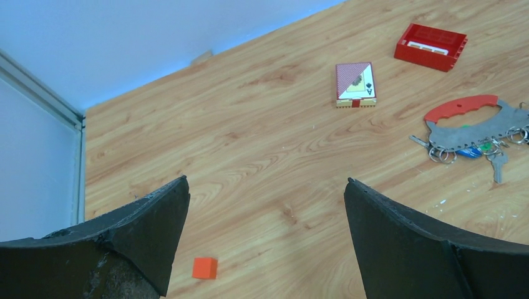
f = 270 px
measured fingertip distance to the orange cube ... 263mm
